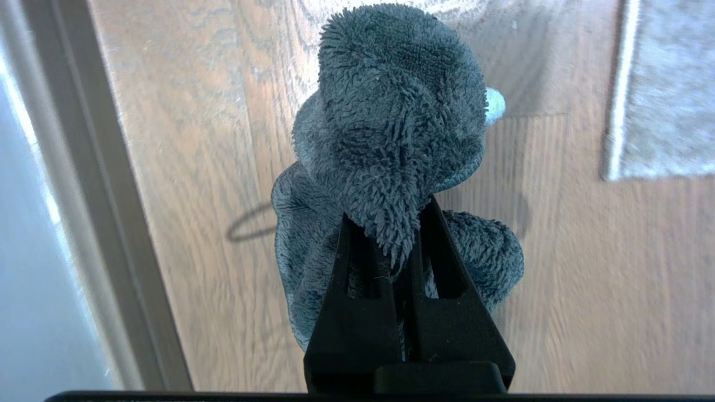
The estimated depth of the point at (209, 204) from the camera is 13.2 inches.
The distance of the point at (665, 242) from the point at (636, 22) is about 7.1 inches.
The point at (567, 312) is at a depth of 13.3 inches.
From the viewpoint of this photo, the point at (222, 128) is 12.2 inches away.
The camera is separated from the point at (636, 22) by 9.8 inches.
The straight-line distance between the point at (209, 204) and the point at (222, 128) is 2.8 inches.
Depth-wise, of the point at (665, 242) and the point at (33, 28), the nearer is the point at (33, 28).
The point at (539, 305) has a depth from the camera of 13.3 inches.
